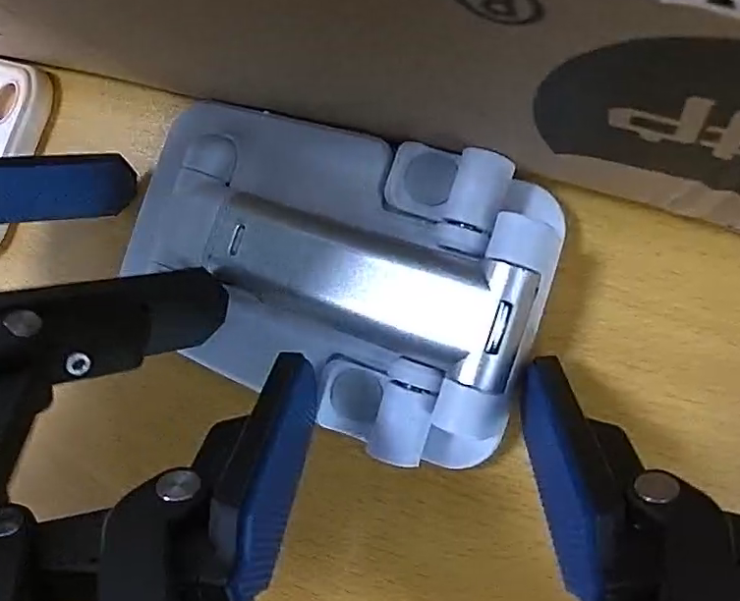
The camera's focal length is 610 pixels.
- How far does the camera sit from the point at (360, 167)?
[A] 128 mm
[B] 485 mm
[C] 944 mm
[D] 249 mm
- A
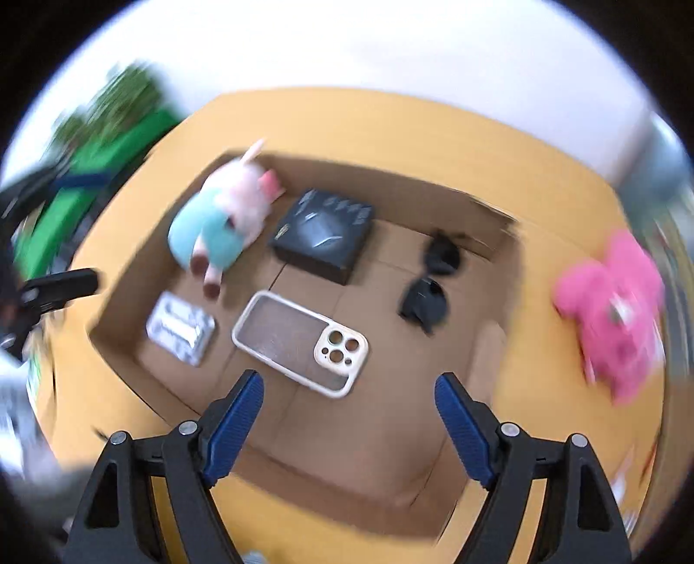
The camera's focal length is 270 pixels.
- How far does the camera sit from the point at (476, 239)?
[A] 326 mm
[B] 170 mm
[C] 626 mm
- A
